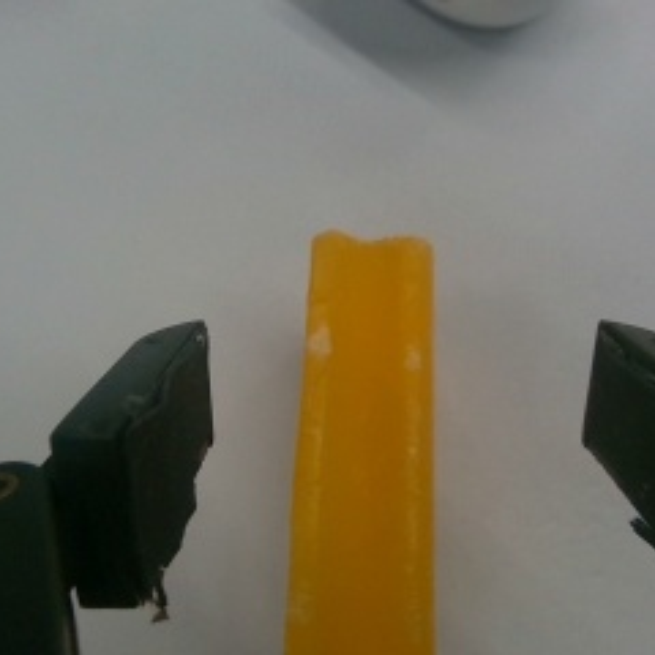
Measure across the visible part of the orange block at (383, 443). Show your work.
True size: about 2.7 cm
Edge pixels: (298, 443), (432, 443)
Size in the image = 432 - 298 = 134 px
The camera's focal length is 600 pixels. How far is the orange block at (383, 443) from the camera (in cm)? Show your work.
Depth = focal length * true size / size in the image = 600 * 2.7 / 134 = 12.1 cm
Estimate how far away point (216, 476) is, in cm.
18.5
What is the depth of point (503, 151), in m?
0.22
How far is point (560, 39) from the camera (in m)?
0.24
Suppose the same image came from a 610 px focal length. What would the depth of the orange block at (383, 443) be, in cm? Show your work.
Depth = focal length * true size / size in the image = 610 * 2.7 / 134 = 12.3 cm
